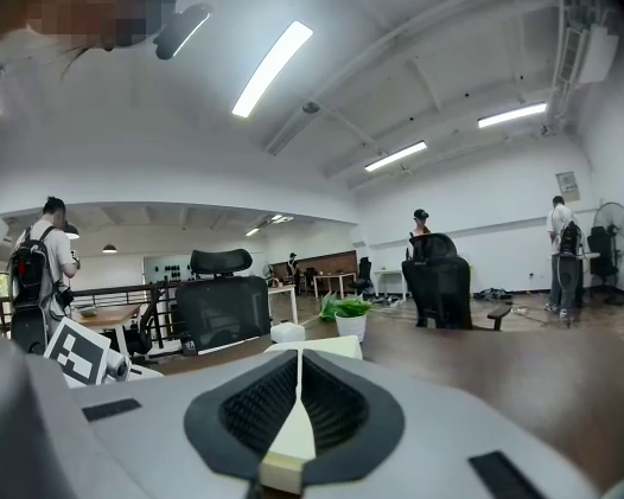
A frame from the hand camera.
What depth would a depth sensor at the camera report for the spot at (377, 308)?
A: 348 cm
B: 1320 cm
C: 678 cm
A: 348 cm
Can you see whether the spot at (333, 261) or the spot at (280, 126) is farther from the camera?
A: the spot at (333, 261)
B: the spot at (280, 126)
A: the spot at (333, 261)
Tell me the distance between the spot at (333, 261) and the spot at (324, 416).
A: 1008 cm
B: 1739 cm
C: 339 cm
D: 584 cm
D: 584 cm
I'm trying to tell which is farther from the camera, the spot at (387, 352) or the spot at (310, 286).
A: the spot at (310, 286)
B: the spot at (387, 352)
A: the spot at (310, 286)
Measure the spot at (280, 126) to the spot at (310, 286), straight line.
A: 485 cm
B: 211 cm
C: 320 cm
A: 485 cm
Check whether the distance from the camera to the spot at (231, 151) exceeds 100 cm.
A: No
B: Yes
B: Yes
How far is the spot at (324, 416) from where the picture was taken?
A: 7 cm
B: 4 cm
A: 7 cm
